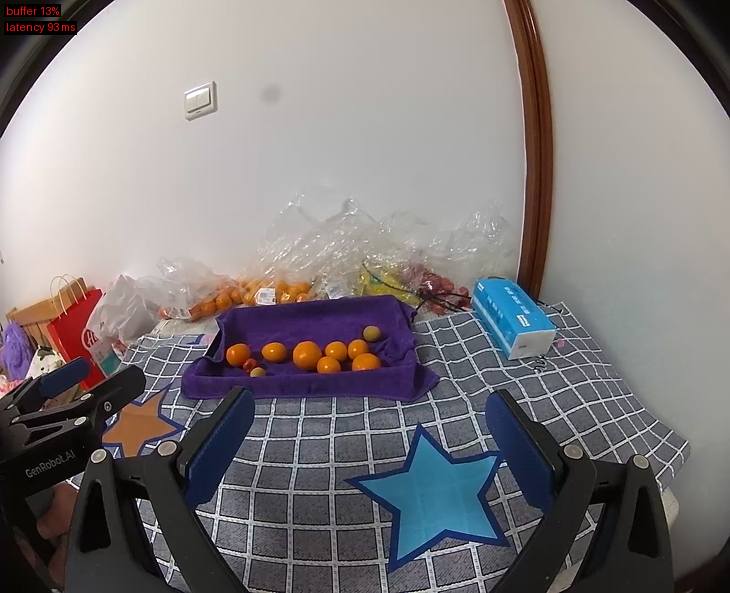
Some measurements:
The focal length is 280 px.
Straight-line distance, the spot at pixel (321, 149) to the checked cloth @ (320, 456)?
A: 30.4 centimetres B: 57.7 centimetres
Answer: B
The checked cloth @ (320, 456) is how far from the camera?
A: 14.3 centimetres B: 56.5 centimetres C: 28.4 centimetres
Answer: C
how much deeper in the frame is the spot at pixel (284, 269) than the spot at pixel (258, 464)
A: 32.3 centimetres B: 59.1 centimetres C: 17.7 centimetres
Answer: A
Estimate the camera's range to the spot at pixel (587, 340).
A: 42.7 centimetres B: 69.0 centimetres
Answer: A
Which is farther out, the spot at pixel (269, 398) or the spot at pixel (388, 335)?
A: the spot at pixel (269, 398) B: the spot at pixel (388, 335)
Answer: B
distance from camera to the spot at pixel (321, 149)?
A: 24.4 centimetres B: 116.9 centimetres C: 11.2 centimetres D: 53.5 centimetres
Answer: D
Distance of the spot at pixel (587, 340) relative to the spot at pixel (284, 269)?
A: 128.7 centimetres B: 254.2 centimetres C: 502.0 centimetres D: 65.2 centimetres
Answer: D
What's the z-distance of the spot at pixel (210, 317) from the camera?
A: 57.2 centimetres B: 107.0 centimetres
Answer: A
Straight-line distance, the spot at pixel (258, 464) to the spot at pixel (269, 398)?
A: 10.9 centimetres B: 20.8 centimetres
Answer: A
